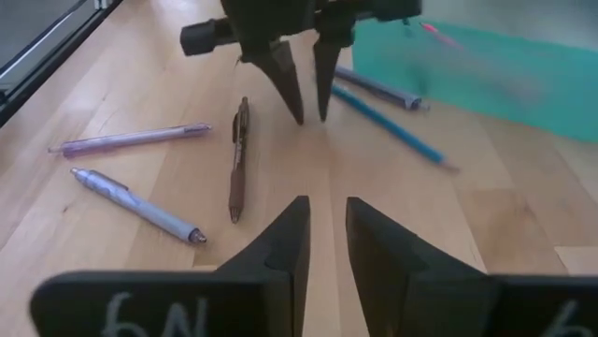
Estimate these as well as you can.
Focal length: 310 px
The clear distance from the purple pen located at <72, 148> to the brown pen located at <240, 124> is 20 mm.
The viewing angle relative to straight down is 41 deg.
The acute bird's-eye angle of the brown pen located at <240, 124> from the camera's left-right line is 87 deg.
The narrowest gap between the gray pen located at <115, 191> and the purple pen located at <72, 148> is 28 mm.
